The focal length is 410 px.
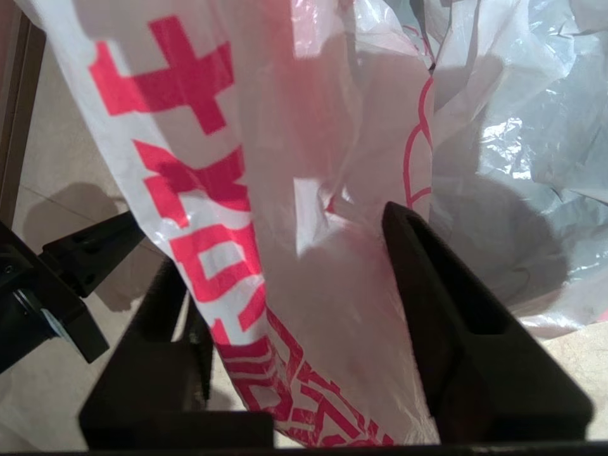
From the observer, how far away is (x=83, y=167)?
537 mm

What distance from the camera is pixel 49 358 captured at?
58.7 centimetres

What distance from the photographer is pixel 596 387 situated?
39.4 cm

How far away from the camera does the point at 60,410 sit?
0.588 meters

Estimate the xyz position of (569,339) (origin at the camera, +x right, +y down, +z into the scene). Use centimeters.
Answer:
(24.6, 10.4, 39.5)

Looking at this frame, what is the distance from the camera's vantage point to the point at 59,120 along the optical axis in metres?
0.541

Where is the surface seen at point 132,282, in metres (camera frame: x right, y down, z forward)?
(-0.232, 0.073, 0.533)

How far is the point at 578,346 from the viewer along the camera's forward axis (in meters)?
0.394

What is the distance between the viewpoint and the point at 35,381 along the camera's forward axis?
0.598 meters

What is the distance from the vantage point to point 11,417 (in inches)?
24.36

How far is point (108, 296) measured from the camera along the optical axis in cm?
54.7

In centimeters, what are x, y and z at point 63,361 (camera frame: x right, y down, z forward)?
(-36.1, 20.1, 57.9)
